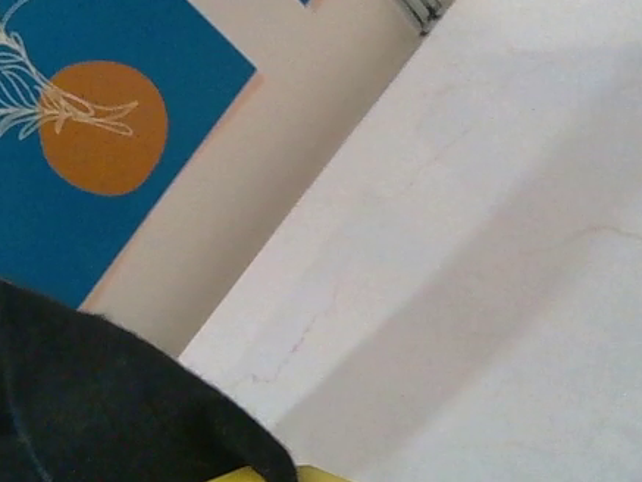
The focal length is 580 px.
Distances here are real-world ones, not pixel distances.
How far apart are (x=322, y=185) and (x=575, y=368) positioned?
436 millimetres

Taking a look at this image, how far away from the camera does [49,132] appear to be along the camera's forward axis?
67.5 cm

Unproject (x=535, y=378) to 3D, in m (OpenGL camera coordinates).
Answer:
(0.142, -0.091, -0.386)

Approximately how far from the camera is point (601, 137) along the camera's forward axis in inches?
18.75

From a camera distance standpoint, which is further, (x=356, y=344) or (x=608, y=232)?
(x=356, y=344)

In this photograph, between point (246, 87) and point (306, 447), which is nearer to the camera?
point (306, 447)

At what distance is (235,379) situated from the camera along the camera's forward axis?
2.045 ft

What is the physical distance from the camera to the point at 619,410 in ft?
1.110

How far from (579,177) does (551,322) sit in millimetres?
129

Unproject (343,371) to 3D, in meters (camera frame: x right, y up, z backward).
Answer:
(0.019, -0.117, -0.515)

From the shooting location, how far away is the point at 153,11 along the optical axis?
2.318 feet

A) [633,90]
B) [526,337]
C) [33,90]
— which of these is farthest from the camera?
[33,90]

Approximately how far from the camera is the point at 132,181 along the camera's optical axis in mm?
735

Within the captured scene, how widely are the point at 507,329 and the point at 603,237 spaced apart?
91mm

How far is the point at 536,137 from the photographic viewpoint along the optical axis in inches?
20.75

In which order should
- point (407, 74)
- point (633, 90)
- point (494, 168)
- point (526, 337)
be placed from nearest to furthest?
1. point (526, 337)
2. point (633, 90)
3. point (494, 168)
4. point (407, 74)

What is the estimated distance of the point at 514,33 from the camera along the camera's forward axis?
25.61 inches

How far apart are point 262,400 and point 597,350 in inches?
12.55

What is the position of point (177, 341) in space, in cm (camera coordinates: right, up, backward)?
(-20.7, -14.5, -81.2)

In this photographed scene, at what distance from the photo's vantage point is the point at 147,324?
78.3 cm

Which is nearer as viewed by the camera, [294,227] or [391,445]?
[391,445]

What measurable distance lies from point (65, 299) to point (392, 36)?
0.592 meters

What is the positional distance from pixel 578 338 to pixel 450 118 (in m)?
0.323
